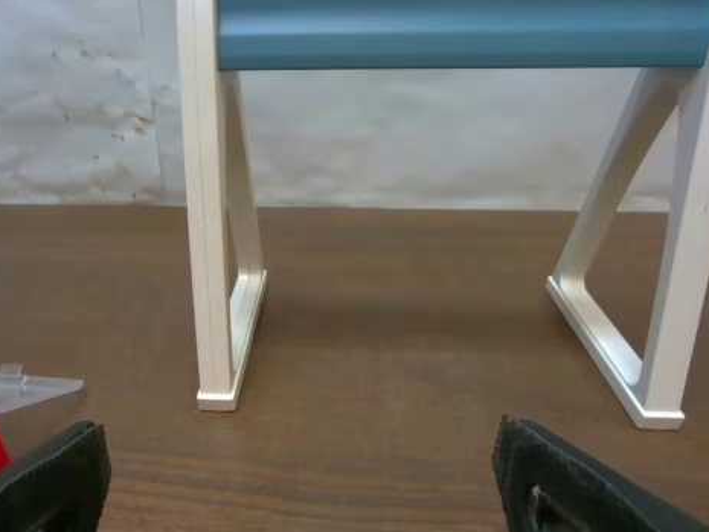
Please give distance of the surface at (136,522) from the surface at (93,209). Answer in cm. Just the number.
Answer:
47.1
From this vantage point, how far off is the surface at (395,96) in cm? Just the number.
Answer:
58.6
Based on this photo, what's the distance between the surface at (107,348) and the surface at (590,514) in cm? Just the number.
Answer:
39.0
